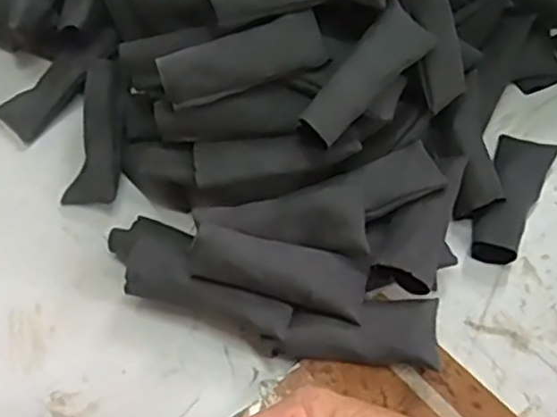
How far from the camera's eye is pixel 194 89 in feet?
1.415

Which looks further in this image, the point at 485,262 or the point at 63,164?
the point at 63,164

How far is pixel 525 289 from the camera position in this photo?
1.491ft

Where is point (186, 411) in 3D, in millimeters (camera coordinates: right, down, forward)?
(-52, 118, 432)

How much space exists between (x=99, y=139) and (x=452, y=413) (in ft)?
0.978

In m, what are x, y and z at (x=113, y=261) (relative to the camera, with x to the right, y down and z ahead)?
(-0.108, 0.034, 0.486)

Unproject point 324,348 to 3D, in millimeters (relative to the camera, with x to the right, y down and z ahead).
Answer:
(28, 81, 419)

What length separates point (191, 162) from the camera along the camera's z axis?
1.503 feet

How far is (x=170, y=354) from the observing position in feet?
1.475

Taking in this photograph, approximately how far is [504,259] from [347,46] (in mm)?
172

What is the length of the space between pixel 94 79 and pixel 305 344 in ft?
0.807

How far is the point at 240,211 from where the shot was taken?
17.30 inches

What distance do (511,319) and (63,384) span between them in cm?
27.8

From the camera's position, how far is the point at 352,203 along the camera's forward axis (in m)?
0.432

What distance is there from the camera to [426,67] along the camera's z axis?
0.453m

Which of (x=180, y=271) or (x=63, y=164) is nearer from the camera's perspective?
(x=180, y=271)

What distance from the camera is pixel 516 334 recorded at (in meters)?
0.438

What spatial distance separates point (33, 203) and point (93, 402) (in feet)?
0.502

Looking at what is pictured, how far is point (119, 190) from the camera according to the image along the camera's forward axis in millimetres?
521

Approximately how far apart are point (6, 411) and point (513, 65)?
0.422 metres
